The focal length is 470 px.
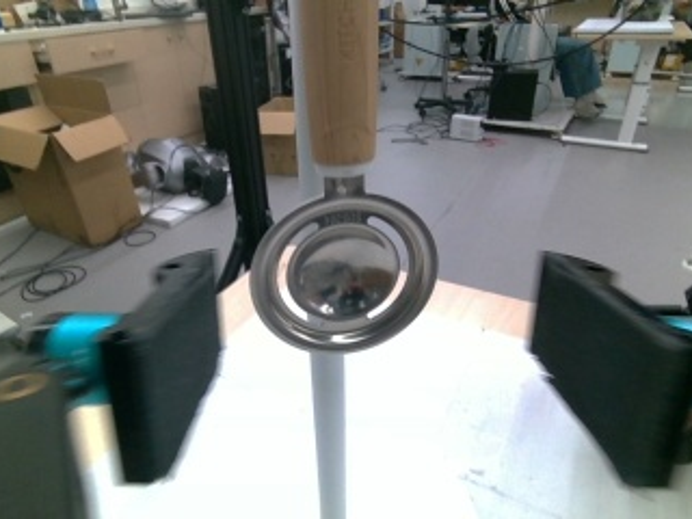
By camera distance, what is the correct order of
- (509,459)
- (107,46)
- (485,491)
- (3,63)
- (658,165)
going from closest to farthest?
(485,491) → (509,459) → (3,63) → (107,46) → (658,165)

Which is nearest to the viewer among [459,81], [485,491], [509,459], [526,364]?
[485,491]

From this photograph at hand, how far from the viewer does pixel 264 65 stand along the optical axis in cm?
356.1

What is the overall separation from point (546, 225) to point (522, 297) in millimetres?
622

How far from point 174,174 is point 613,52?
4.274 metres

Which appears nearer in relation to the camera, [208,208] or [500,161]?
[208,208]

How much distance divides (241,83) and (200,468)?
3.453ft

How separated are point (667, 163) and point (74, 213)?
3.157m

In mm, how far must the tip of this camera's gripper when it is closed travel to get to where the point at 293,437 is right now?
330

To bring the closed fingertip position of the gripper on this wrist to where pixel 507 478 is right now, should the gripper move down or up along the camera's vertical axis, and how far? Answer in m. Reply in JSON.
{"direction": "down", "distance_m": 0.170}

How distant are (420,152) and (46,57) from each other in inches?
84.28

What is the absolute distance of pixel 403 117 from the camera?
152.53 inches

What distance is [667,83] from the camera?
4.265 metres

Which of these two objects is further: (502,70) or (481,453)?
(502,70)

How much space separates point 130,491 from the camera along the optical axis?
37.2cm

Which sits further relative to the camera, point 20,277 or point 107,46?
point 107,46

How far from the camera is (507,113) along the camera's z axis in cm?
350.9

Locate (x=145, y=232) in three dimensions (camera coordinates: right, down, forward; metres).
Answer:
(-0.944, -0.127, 2.177)

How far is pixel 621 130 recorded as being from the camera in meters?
3.136

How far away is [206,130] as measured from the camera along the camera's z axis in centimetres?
314.8

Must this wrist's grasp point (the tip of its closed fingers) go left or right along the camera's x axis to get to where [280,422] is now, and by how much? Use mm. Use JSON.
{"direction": "left", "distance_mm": 67}

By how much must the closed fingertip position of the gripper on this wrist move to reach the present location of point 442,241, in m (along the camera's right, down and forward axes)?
(0.404, -0.086, 1.917)

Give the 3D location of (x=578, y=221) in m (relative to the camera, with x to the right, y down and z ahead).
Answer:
(1.051, -0.171, 2.155)

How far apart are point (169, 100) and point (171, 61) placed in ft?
0.768

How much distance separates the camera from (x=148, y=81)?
276.4 cm

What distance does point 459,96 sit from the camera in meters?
4.100

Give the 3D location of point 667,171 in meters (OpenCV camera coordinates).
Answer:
(1.789, -0.489, 2.659)
